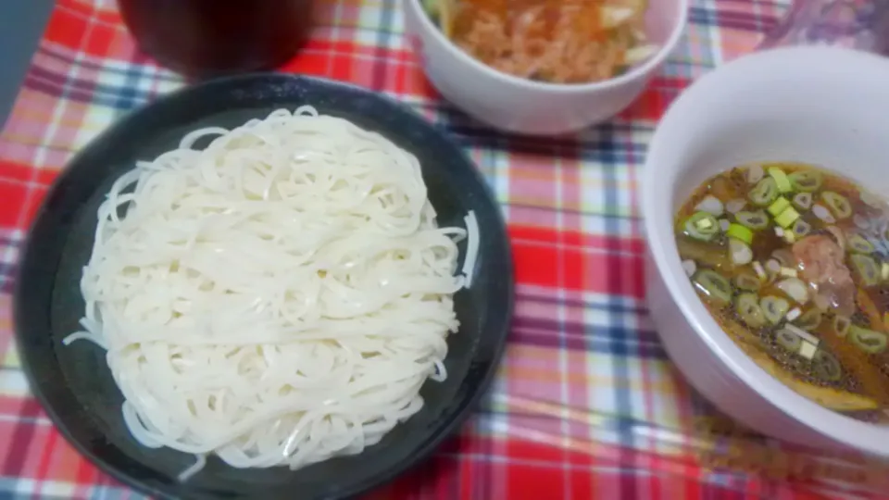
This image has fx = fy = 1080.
<question>Tell me the distance from the viewpoint to the pork slice in broth. I need it in millimeters.</question>
<answer>466 millimeters</answer>
<question>Given the surface at x=197, y=28 and the surface at x=660, y=205, return the one farther from the camera.</question>
<answer>the surface at x=197, y=28</answer>
<question>The white somen noodle — depth? I need it in millimeters.</question>
<answer>455 millimeters</answer>
<question>Compute the norm of the vector from the pork slice in broth @ x=826, y=273 to the surface at x=660, y=205. I need it in millimeters.</question>
<answer>97 millimeters</answer>
<question>For this image, determine the depth of the surface at x=500, y=33. I need it in millimeters.</question>
<answer>505 millimeters</answer>
<question>Are the camera and the surface at x=256, y=104 separated by more than 1000 millimeters? True or false?</question>
<answer>false</answer>
<question>I want to know how far the white somen noodle @ x=271, y=290 is from the surface at x=256, y=104. I need it in millimeters.</question>
<answer>103 millimeters</answer>
<question>How far is the surface at x=197, y=28 to the surface at x=500, y=33? I need it in millimeters.</question>
<answer>140 millimeters</answer>
